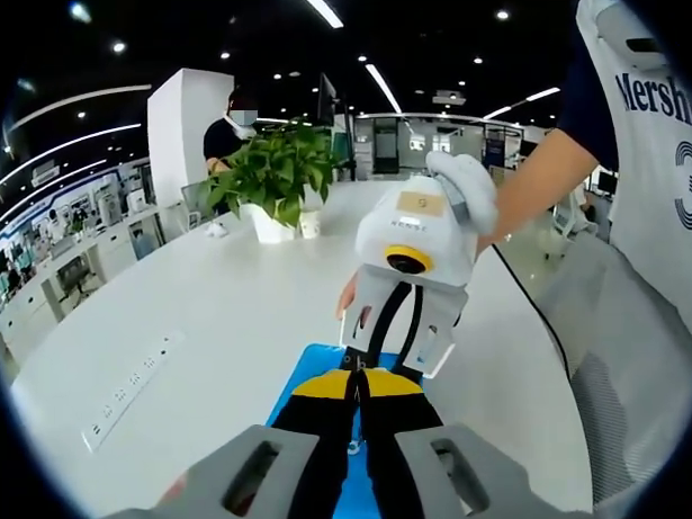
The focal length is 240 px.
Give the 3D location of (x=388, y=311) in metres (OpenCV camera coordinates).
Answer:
(0.031, 0.038, 0.170)

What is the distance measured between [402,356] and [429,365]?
0.020 meters

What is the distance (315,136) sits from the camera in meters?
0.582

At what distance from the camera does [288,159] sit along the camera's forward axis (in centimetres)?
49.4

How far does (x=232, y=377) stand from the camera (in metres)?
0.252

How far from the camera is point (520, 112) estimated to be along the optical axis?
11.712ft

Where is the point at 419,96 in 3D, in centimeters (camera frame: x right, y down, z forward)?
(165.2, -379.6, 435.9)

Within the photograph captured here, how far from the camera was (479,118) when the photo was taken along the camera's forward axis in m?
4.305

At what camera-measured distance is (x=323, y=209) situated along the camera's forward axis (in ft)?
3.200

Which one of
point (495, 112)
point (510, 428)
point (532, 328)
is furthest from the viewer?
point (495, 112)

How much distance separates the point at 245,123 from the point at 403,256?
156.8 cm

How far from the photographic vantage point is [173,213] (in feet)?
7.604

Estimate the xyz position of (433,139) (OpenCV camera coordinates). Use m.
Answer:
(2.086, -2.917, 4.913)

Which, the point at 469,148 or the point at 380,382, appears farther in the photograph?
the point at 469,148

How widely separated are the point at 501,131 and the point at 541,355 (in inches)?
243.69

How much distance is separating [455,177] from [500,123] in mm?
6331

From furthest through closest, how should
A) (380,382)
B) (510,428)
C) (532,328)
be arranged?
(532,328) > (510,428) > (380,382)

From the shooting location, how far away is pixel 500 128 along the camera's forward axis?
4.189m

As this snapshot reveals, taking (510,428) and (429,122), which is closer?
(510,428)

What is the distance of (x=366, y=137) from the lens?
210.71 inches

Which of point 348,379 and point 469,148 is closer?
point 348,379

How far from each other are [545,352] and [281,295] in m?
0.447

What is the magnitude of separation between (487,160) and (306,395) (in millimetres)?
6172
